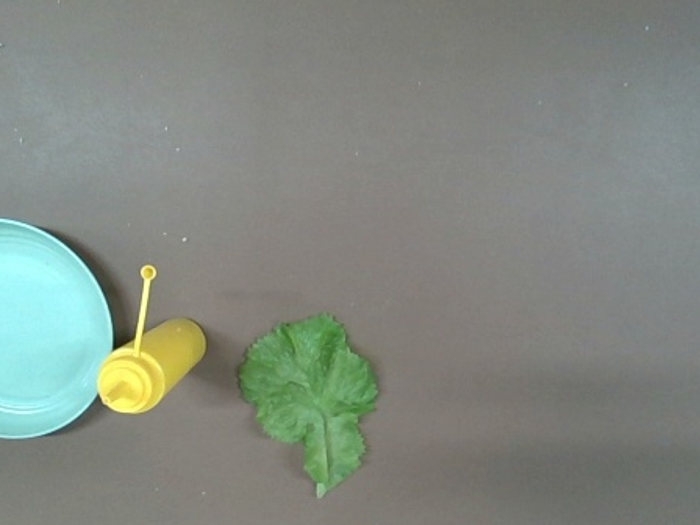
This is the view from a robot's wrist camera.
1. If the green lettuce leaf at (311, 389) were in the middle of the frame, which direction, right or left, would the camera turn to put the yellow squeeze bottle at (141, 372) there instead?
left
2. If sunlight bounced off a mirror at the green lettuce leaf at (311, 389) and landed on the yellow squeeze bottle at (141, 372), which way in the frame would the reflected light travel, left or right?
left
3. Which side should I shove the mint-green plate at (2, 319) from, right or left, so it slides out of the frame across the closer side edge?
right
